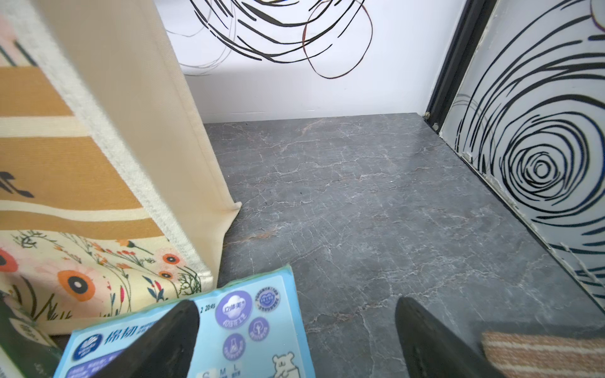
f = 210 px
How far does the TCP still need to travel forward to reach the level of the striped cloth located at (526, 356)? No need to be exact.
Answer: 2 cm
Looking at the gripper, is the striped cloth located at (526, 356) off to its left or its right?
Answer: Right
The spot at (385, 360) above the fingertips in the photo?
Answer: No
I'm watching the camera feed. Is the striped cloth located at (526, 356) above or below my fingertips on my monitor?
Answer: Below
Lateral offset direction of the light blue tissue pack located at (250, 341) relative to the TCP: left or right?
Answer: Left
